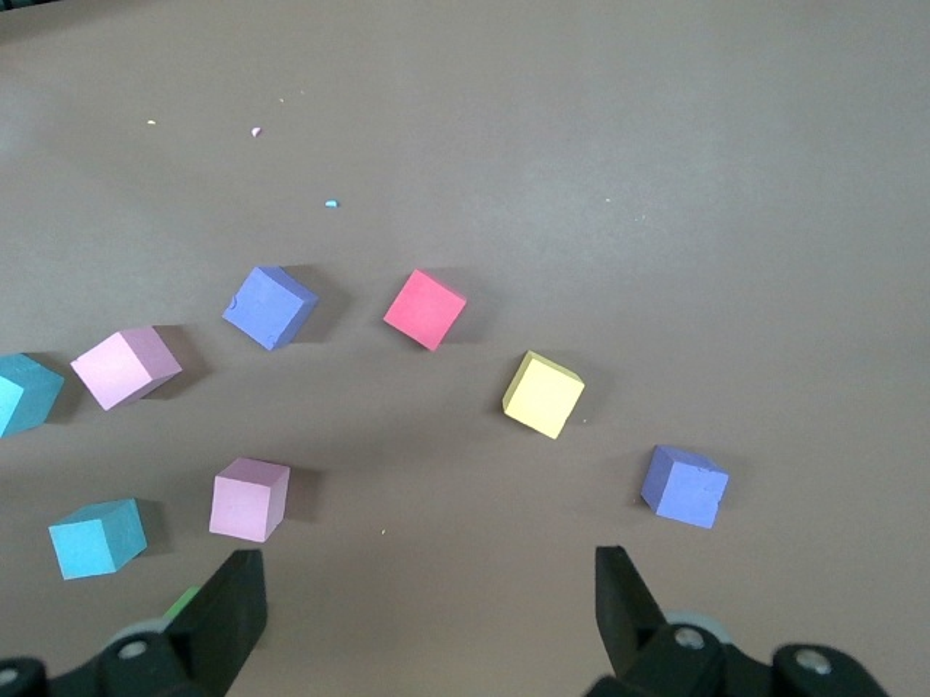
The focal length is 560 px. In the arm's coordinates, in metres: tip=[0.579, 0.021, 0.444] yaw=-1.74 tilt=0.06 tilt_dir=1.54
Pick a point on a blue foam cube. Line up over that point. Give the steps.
Blue foam cube: pixel (272, 305)
Going straight down, the gripper lands at: (480, 353)
Gap right in the picture ≈ -0.201 m
Gap up in the picture ≈ 0.058 m
Picture right, in the arm's axes = (cos(yaw), sin(yaw)) = (cos(-1.74), sin(-1.74)) = (-0.168, -0.986)
Picture up, in the arm's axes = (-sin(yaw), cos(yaw)) = (0.986, -0.168)
Move = gap right * picture right + gap up * picture up = -0.201 * (-0.168, -0.986) + 0.058 * (0.986, -0.168) = (0.091, 0.188) m
Goal = tip + move = (0.579, 0.021) + (0.091, 0.188) = (0.670, 0.209) m
Distance to move = sqrt(0.091^2 + 0.188^2) = 0.209 m
Lined up before moving (within 0.02 m)? 0.209 >= 0.02, so no
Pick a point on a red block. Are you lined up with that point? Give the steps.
Red block: pixel (425, 311)
Going straight down, the gripper lands at: (480, 353)
Gap right in the picture ≈ -0.051 m
Gap up in the picture ≈ 0.050 m
Picture right, in the arm's axes = (cos(yaw), sin(yaw)) = (cos(-1.74), sin(-1.74)) = (-0.168, -0.986)
Picture up, in the arm's axes = (-sin(yaw), cos(yaw)) = (0.986, -0.168)
Move = gap right * picture right + gap up * picture up = -0.051 * (-0.168, -0.986) + 0.050 * (0.986, -0.168) = (0.058, 0.042) m
Goal = tip + move = (0.579, 0.021) + (0.058, 0.042) = (0.637, 0.063) m
Distance to move = sqrt(0.058^2 + 0.042^2) = 0.072 m
Lined up (within 0.02 m)? 0.072 >= 0.02, so no
